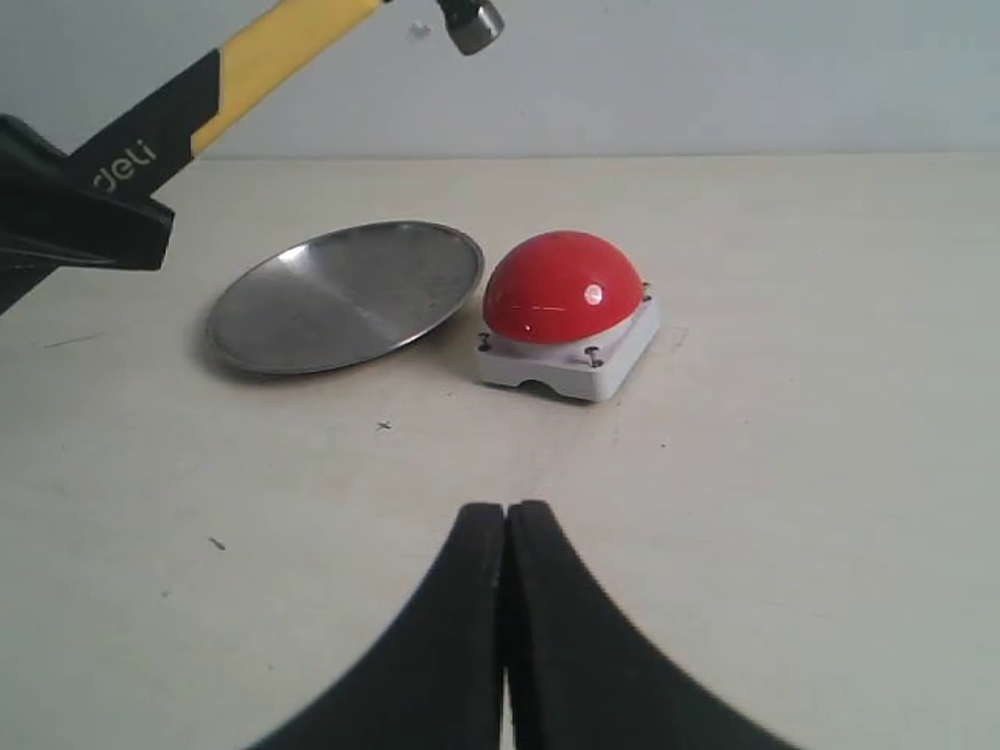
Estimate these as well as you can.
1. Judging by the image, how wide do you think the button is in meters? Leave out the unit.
0.103
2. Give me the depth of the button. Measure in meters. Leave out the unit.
0.415
